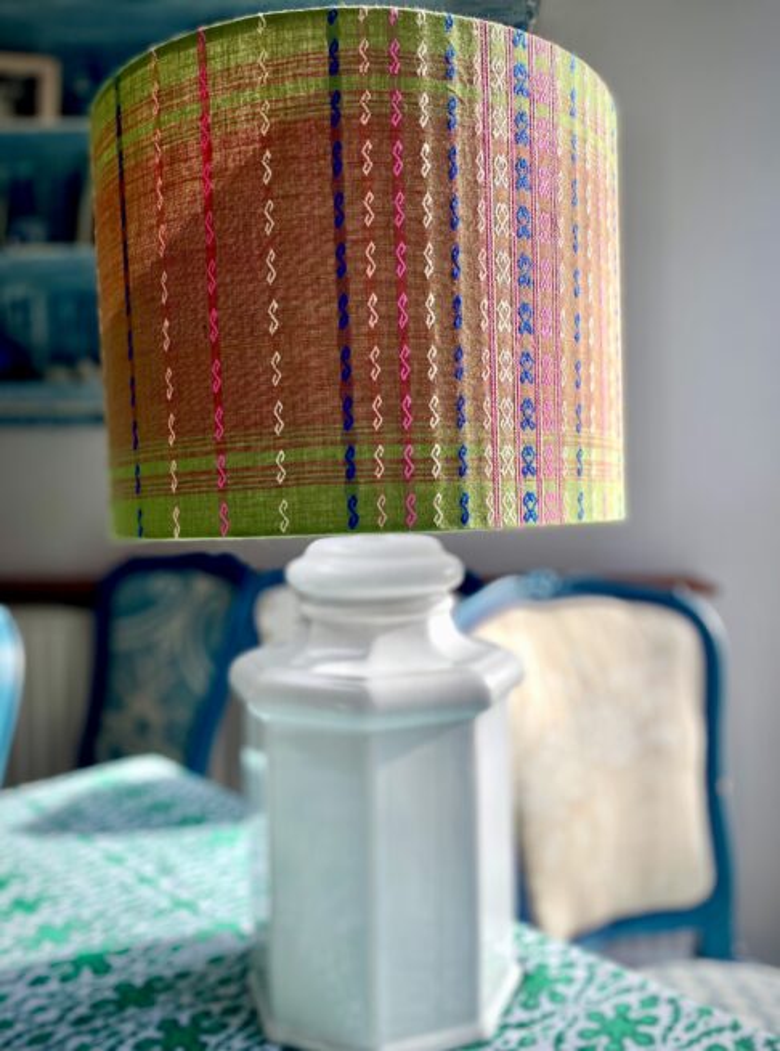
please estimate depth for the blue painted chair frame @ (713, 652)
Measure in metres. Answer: ~1.913 metres
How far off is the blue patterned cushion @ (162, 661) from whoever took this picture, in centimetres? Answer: ~261.6 centimetres
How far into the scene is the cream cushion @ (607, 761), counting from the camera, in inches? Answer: ~73.2 inches
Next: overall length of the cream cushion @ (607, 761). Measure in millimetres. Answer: ~411 millimetres
